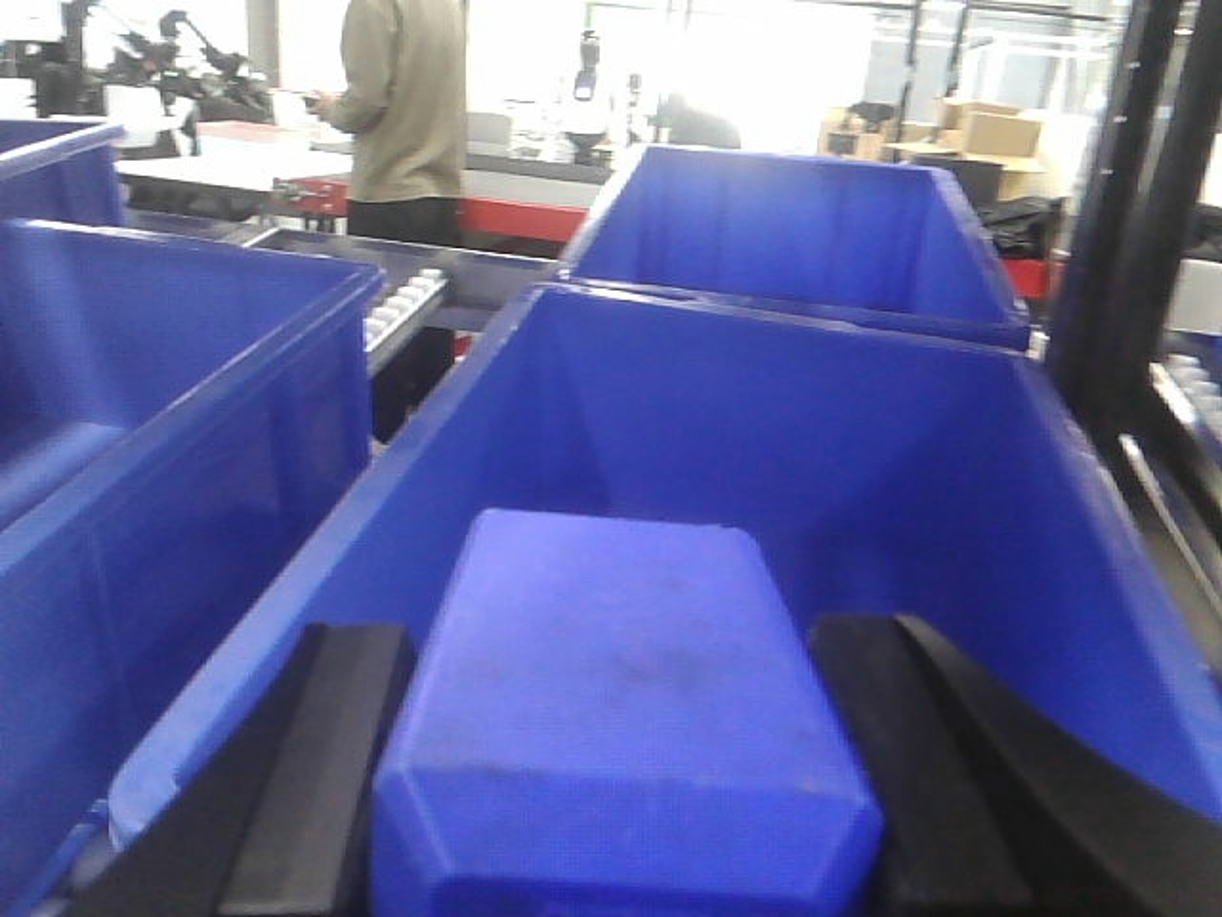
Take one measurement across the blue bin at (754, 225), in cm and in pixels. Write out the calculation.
Physical span ≈ 36.9 cm
Edges: (595, 201), (999, 263)
Span in pixels = √((999 - 595)² + (263 - 201)²) = 409 px
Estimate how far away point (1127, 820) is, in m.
0.07
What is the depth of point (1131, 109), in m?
0.86
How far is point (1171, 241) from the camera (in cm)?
87.4
